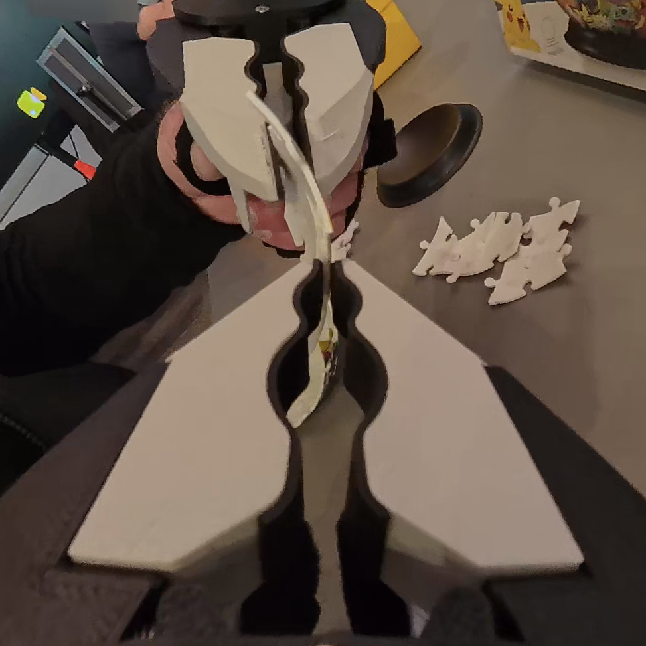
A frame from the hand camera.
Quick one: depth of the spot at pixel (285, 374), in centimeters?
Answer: The depth is 10.0 cm.
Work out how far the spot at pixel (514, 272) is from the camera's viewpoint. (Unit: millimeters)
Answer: About 271 mm from the camera.
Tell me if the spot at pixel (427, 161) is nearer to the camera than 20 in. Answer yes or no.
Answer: Yes.
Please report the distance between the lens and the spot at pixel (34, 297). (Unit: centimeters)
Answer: It's about 40.9 cm away.
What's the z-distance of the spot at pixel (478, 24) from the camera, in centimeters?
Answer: The depth is 44.2 cm.
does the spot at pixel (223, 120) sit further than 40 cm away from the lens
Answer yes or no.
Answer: No.
